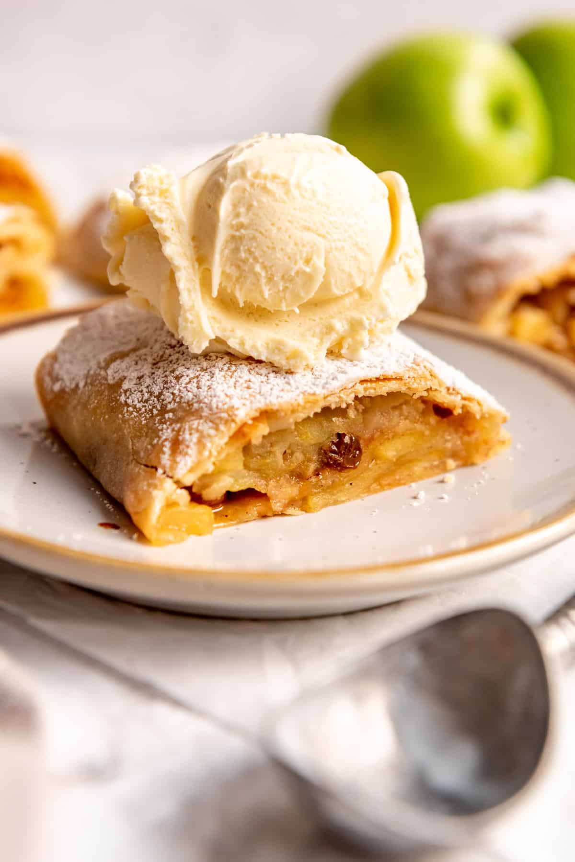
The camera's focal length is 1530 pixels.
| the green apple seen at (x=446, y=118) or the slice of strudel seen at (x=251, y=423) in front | slice of strudel |
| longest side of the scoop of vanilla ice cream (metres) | 0.068 |
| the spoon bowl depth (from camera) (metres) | 0.263 |
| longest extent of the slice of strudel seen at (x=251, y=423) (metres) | 0.098 |
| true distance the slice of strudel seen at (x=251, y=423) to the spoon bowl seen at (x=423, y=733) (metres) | 0.080 |
